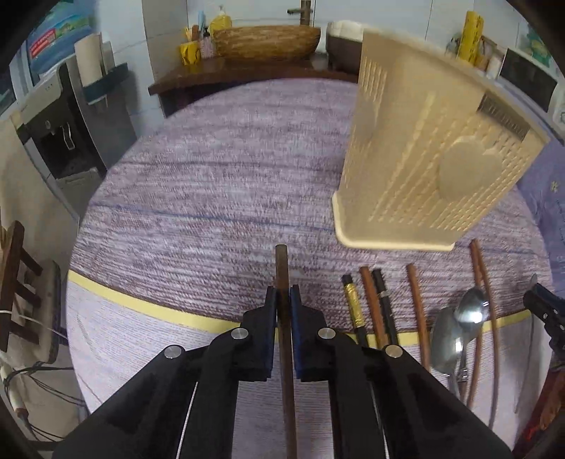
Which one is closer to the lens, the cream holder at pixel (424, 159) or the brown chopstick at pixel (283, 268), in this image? cream holder
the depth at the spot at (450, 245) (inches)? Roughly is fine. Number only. 7
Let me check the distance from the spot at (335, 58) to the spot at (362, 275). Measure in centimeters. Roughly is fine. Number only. 67
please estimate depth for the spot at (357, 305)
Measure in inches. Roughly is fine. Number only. 6
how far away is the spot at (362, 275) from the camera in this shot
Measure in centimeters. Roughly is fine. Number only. 16
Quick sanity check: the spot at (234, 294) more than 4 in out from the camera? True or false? True
